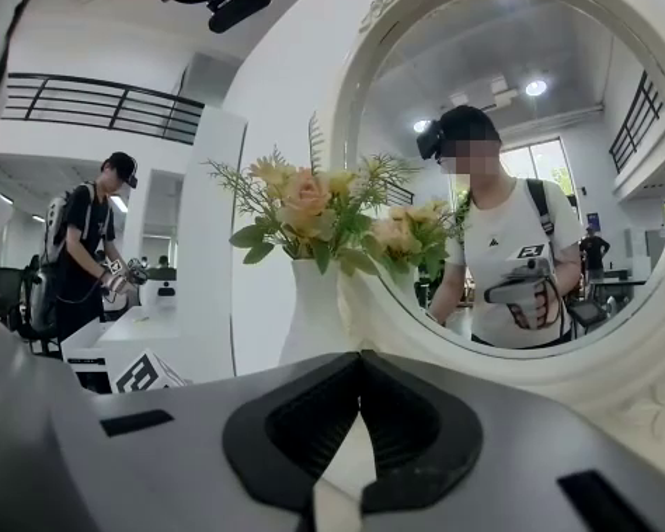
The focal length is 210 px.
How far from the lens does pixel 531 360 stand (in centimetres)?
13.9

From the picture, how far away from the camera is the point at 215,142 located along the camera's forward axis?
3.041ft

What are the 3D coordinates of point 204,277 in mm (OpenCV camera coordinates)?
(-588, 58, 917)

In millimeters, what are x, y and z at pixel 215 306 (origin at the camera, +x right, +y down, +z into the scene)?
(-548, 194, 945)

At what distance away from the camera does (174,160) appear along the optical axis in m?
2.448

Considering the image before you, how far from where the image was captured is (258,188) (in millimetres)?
218

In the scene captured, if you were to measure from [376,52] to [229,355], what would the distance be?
1.236m

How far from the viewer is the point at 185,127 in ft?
8.721

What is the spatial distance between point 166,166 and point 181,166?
215 millimetres

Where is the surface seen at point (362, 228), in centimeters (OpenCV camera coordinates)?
(2.9, -3.7, 20.1)

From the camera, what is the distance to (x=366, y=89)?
325 millimetres

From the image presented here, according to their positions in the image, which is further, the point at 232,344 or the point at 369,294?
the point at 232,344

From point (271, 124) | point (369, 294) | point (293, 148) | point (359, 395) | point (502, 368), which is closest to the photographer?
point (359, 395)

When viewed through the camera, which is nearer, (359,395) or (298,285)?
(359,395)

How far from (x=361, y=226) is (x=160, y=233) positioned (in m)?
4.393

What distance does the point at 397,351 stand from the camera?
22.9 centimetres

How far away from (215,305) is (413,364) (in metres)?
1.046

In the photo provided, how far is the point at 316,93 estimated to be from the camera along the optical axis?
47.4 centimetres

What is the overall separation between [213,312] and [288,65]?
3.745ft

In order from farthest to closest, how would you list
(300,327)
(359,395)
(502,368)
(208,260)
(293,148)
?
(208,260) > (293,148) > (300,327) > (502,368) > (359,395)

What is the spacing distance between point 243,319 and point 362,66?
91.0 centimetres

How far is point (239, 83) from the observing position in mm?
1707

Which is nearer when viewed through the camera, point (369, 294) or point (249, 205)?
point (249, 205)
